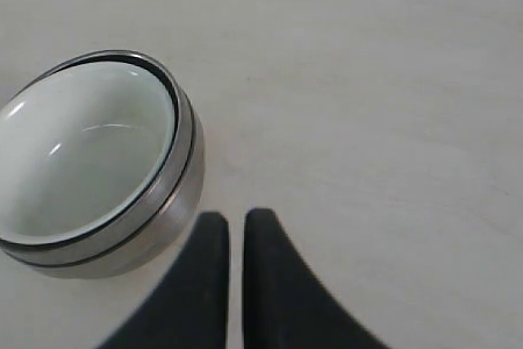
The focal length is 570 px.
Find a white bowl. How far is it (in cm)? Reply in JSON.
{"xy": [65, 159], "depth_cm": 37.3}
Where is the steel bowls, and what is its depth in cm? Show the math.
Location: (174, 199)
Endpoints: (7, 254), (177, 84)
Size in the image = sqrt((177 - 7)^2 + (254 - 84)^2) = 240 px
True size ≈ 13.0 cm
Distance = focal length * true size / size in the image = 570 * 13.0 / 240 = 30.9 cm
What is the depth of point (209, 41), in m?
0.470
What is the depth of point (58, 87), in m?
0.378
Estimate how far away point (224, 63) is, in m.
0.450
